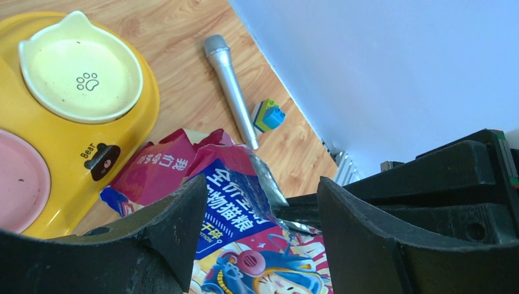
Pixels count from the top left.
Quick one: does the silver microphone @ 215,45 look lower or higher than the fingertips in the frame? The silver microphone @ 215,45 is higher in the frame.
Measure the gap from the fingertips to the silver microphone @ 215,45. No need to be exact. It measures 41 cm.
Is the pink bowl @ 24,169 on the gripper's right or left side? Left.
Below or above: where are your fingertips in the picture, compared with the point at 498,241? The fingertips appear above the point at 498,241 in the picture.
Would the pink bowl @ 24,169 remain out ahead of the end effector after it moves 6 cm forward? Yep
